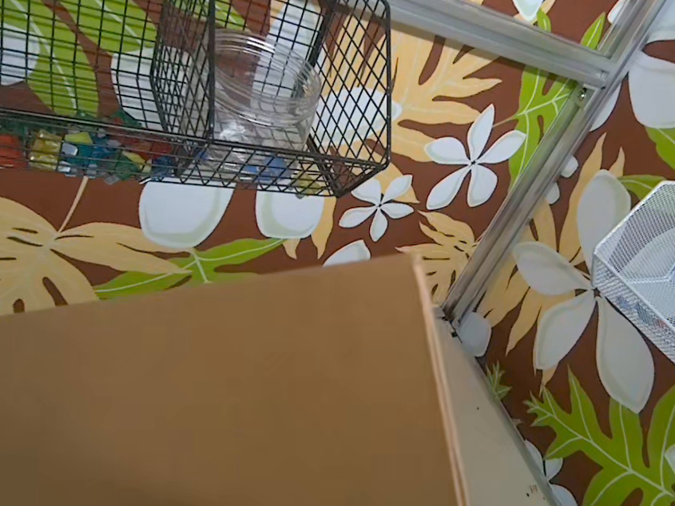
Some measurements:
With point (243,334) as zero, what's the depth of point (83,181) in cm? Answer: about 37.9 centimetres
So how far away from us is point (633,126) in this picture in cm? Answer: about 57.3 centimetres
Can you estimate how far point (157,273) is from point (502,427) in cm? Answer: about 43.5 centimetres
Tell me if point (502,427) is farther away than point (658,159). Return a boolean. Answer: true
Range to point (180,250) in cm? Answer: about 56.6 centimetres
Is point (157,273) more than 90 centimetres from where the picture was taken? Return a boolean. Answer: false
